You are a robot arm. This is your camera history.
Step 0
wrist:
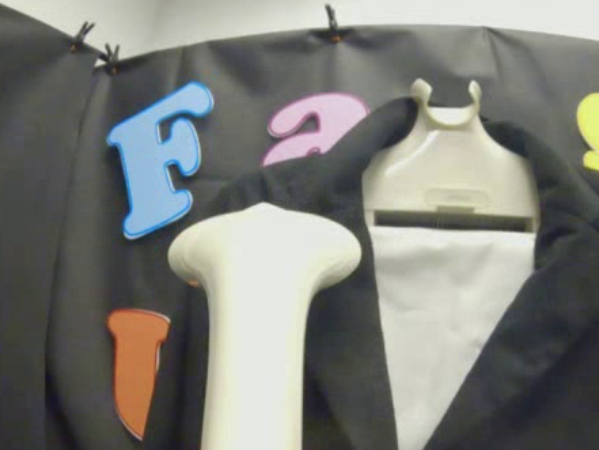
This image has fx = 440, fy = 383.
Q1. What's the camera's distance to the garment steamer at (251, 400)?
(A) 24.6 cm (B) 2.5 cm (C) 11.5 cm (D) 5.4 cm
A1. C

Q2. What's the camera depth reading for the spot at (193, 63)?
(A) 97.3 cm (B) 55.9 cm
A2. A

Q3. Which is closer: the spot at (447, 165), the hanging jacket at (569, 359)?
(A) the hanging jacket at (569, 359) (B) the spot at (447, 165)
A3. A

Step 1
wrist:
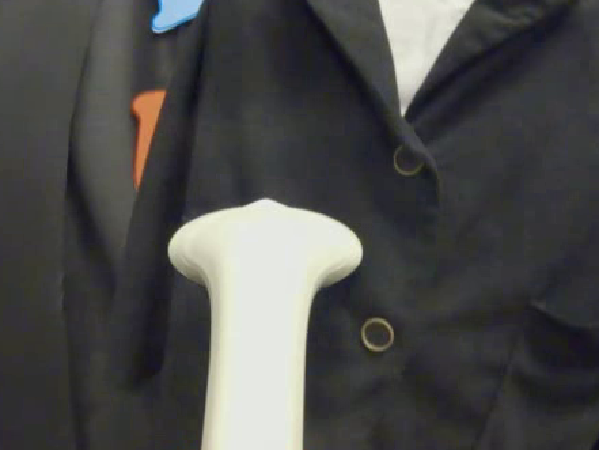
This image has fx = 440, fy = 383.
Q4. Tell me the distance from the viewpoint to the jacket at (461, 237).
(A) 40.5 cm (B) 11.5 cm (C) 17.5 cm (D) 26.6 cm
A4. D

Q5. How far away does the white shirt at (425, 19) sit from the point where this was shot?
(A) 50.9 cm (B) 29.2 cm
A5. B

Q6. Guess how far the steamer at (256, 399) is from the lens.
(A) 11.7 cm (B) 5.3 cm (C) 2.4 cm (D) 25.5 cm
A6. A

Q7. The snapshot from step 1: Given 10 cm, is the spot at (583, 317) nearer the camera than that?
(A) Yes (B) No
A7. B

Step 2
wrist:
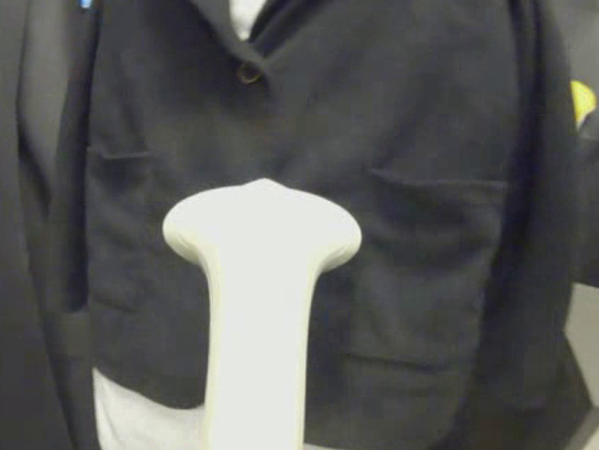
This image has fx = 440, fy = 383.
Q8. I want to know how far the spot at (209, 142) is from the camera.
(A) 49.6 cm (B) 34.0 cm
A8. B

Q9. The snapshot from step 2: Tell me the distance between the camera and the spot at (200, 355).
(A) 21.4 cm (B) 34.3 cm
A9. B

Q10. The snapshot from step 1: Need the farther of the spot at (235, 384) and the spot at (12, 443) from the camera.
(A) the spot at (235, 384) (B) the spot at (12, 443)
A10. B

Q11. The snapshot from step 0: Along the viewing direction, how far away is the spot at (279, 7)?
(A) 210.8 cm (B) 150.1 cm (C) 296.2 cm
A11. B

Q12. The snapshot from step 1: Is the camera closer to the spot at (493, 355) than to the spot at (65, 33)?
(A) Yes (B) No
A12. A

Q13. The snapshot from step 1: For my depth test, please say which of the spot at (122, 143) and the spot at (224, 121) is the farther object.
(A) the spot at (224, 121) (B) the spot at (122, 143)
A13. B

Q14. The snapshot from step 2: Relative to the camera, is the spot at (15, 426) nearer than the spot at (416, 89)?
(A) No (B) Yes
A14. A

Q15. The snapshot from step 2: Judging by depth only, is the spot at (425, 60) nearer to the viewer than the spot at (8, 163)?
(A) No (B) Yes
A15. B

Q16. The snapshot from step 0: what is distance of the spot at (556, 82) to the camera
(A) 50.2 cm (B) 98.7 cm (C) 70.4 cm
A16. C

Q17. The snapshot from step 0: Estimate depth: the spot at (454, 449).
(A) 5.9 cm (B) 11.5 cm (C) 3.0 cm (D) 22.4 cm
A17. D

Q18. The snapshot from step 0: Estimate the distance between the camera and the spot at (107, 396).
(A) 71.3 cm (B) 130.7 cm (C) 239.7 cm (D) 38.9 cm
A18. A

